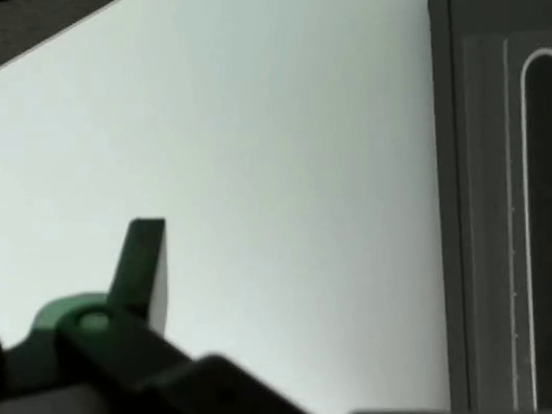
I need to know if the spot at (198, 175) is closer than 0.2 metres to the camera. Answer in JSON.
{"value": false}

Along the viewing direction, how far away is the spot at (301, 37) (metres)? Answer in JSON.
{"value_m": 0.485}

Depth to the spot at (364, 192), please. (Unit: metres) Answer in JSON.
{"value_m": 0.510}

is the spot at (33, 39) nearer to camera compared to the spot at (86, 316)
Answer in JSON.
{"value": false}

